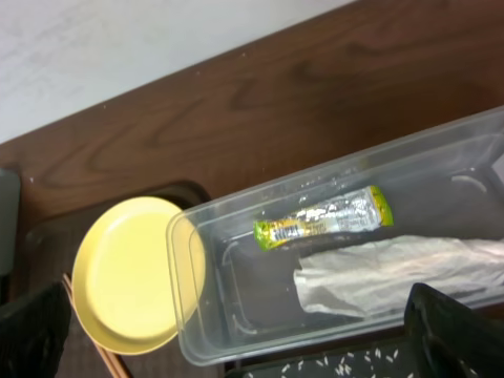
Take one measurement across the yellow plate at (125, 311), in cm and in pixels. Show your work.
Physical size ≈ 18.4 cm
Edge pixels: (123, 353), (127, 200)
Size in the image = √((127 − 123)² + (353 − 200)²) = 153 px
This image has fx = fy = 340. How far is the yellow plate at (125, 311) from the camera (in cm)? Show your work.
Depth = focal length × physical size / size in the image = 340 × 18.4 / 153 = 40.9 cm
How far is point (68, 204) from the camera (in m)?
0.506
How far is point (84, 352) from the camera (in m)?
0.419
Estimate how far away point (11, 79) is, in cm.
47.6
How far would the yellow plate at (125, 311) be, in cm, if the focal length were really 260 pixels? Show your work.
Depth = focal length × physical size / size in the image = 260 × 18.4 / 153 = 31.3 cm
